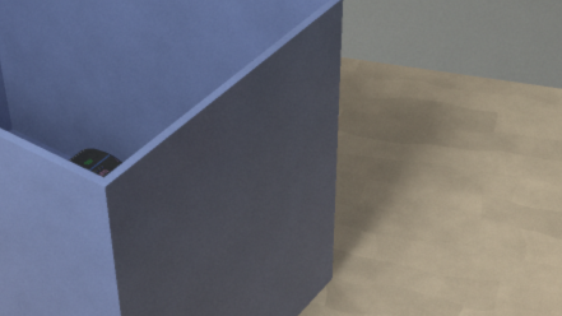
> Is it the case that the point at (507, 55) is closer to the camera than the point at (152, 177)? Reply YES or NO.
NO
> Judging from the image, how far is the point at (418, 258) from the point at (333, 163)? Roughly is fine.
~12 cm
> Looking at this photo, what's the depth of the point at (306, 170)? Roughly is fine.
~69 cm
> Calculate the distance from the point at (507, 55) to the point at (7, 3). Roughly is fine.
~170 cm
